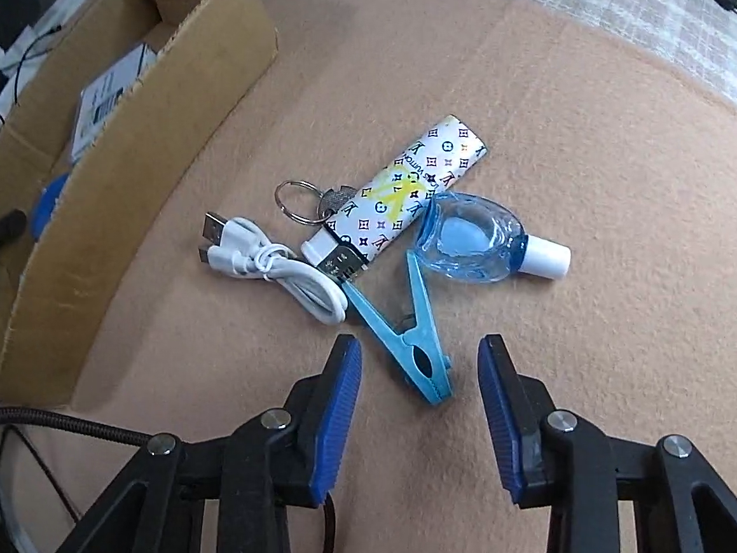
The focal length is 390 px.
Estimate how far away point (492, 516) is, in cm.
12.0
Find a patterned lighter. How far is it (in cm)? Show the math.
Location: (385, 206)
Edges: (373, 178), (412, 220)
Span in the image = √((412 - 373)² + (220 - 178)²) = 57 px
Actual span ≈ 2.3 cm
Distance from the camera = focal length × actual span / span in the image = 390 × 2.3 / 57 = 15.7 cm
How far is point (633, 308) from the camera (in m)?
0.137
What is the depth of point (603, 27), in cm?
18.3
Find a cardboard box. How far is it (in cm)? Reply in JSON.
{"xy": [145, 5], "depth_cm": 21.1}
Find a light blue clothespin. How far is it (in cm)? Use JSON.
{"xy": [417, 349], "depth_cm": 13.3}
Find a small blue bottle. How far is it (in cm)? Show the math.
Location: (470, 237)
Edges: (422, 223), (567, 269)
Span in the image = √((567 - 422)² + (269 - 223)²) = 152 px
Actual span ≈ 5.6 cm
Distance from the camera = focal length × actual span / span in the image = 390 × 5.6 / 152 = 14.4 cm
